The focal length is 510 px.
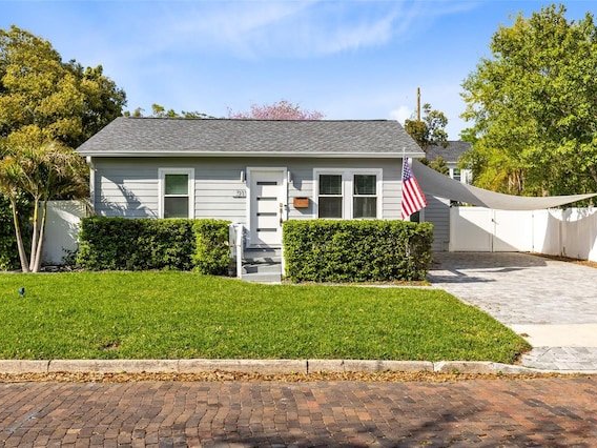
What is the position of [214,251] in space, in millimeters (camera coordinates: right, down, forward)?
(-1886, 629, 11607)

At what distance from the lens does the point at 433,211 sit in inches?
848

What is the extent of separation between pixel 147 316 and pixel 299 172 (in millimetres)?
7428

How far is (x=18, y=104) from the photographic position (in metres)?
22.0

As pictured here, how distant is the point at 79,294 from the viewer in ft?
29.1

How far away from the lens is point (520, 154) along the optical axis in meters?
17.0

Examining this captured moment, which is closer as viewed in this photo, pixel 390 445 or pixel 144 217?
pixel 390 445

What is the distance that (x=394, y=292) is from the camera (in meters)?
9.57

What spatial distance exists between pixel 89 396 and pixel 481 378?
4172mm

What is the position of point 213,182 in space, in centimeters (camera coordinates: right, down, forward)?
(-231, -113, 1404)

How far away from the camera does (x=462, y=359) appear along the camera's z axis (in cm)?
598

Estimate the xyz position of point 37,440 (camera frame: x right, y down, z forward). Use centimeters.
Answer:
(-198, 163, 391)

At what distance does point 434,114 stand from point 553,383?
70.4 ft

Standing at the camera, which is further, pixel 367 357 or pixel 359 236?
pixel 359 236

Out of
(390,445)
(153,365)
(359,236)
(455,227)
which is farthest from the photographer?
(455,227)

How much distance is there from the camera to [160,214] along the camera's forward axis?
45.8 ft

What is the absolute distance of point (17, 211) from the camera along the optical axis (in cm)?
1255

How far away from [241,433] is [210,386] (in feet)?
4.66

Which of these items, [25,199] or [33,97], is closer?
[25,199]

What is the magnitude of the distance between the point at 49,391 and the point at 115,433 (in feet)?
5.26

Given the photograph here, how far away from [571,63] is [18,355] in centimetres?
1583

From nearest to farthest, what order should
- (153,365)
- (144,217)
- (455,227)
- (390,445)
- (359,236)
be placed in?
(390,445), (153,365), (359,236), (144,217), (455,227)

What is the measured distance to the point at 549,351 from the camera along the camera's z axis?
21.3ft
